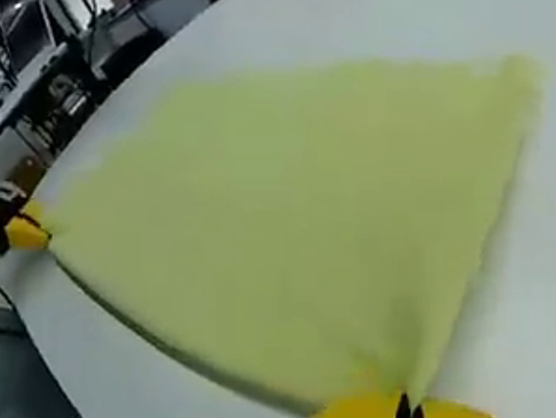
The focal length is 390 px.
In this picture, how far from the camera is point <168, 129>, in m? Digits only.
0.362
What depth would a depth sensor at the camera report for point <262, 133>, in m? Digits only.
0.268
Which of the two, point <219, 83> or point <193, 413>, is further from the camera?
point <219, 83>
Estimate how far from the lens point <366, 183> is. Give it in m. Digits only.
0.186
